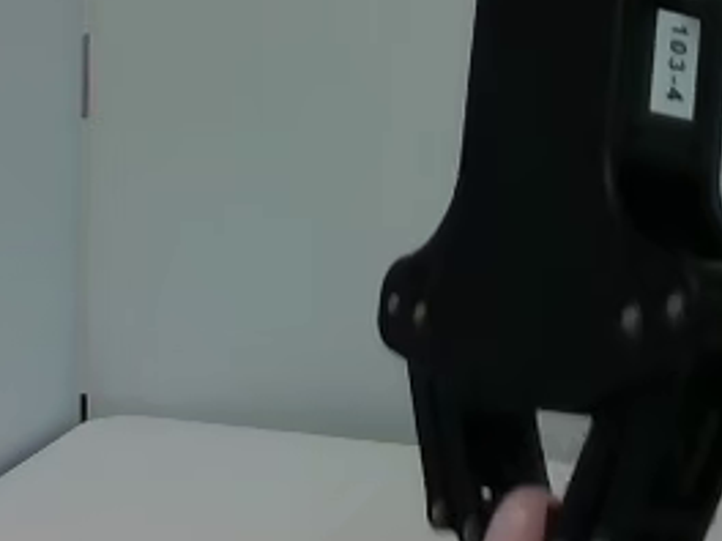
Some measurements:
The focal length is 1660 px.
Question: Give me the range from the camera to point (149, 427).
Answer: 86.8 centimetres.

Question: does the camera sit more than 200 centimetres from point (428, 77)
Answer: No.

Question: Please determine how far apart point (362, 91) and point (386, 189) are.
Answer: 5.2 centimetres.

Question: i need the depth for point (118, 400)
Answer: 89.2 centimetres.

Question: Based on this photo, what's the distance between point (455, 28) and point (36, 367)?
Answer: 26.8 centimetres.

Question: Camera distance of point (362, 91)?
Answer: 84.3 centimetres.

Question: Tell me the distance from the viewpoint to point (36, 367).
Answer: 82.4 centimetres.

